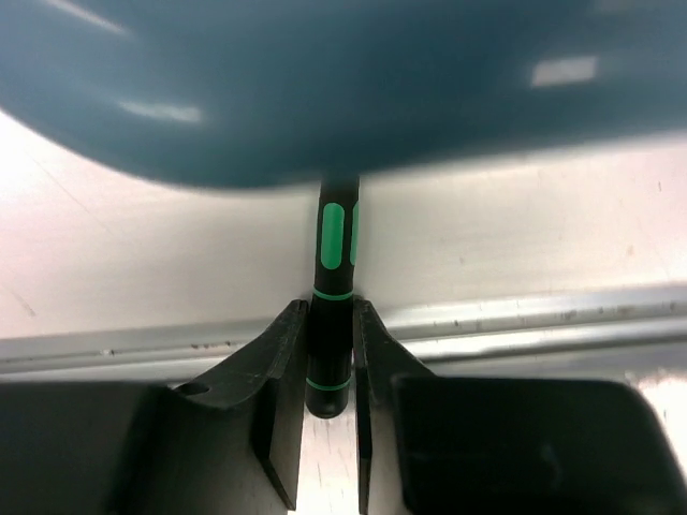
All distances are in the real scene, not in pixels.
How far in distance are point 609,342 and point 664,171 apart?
0.232 ft

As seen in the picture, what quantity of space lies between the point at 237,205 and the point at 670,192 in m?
0.147

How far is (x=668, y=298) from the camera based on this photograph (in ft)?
0.536

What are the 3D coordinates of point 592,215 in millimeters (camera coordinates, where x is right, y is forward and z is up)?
(86, 145, 17)

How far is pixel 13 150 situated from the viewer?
0.124 metres

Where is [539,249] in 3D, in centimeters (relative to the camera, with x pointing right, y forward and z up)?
(6.9, 15.0, 0.5)

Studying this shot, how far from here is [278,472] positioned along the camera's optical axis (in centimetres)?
8.2

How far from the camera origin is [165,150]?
0.125 m

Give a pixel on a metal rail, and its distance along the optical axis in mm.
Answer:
(537, 327), 165 mm

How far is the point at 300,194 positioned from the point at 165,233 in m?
0.047

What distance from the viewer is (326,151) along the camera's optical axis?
125 mm

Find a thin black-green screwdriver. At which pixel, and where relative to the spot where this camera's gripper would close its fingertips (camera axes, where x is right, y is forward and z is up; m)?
(333, 241), offset (0.002, -0.022, 0.023)

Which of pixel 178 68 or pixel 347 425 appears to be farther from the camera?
pixel 347 425

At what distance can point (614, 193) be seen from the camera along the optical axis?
142 millimetres

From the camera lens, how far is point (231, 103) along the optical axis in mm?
117

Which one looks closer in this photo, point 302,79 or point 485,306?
point 302,79

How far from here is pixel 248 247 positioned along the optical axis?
0.143 meters

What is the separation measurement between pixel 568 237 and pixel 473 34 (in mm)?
79

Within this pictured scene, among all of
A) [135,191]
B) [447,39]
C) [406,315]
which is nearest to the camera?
[447,39]
